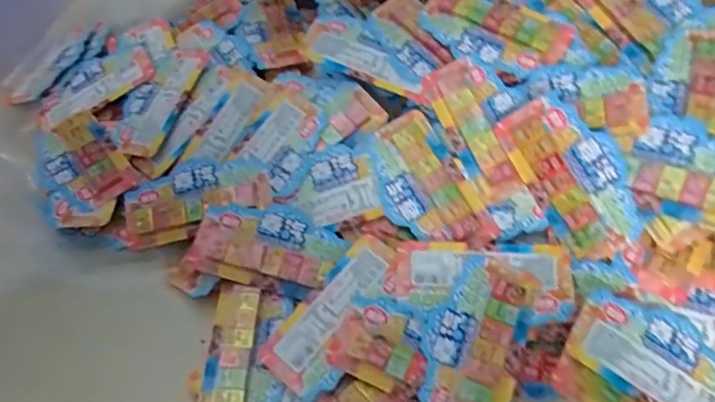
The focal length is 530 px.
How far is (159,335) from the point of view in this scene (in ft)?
1.596

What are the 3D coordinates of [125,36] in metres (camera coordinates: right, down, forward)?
(-0.282, -0.200, 0.646)

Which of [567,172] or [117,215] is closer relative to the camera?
[567,172]

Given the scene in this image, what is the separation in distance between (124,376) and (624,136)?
1.596ft

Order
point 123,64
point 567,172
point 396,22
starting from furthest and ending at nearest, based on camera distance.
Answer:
point 123,64
point 396,22
point 567,172

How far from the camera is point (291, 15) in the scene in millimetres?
662

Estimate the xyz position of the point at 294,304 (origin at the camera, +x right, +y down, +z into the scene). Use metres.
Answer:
(-0.057, 0.093, 0.478)

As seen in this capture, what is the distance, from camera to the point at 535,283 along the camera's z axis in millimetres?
442

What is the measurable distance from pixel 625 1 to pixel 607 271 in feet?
0.869

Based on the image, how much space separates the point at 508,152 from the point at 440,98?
0.087 meters

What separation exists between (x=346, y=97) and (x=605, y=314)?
0.307 metres

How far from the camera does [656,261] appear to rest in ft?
1.454

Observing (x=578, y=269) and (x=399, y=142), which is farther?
(x=399, y=142)

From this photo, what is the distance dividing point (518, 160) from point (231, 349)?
0.301 m

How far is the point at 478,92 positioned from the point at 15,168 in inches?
18.99

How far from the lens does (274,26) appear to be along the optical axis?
0.598 m

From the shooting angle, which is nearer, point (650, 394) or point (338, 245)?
point (650, 394)

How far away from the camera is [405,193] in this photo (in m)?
0.495

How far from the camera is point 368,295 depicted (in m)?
0.467

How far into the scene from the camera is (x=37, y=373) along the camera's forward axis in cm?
47.0

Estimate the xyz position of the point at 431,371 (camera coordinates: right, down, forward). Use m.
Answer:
(0.059, 0.136, 0.426)

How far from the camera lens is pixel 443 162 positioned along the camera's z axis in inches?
19.57

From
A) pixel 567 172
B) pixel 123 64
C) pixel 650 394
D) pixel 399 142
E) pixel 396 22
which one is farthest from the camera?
pixel 123 64
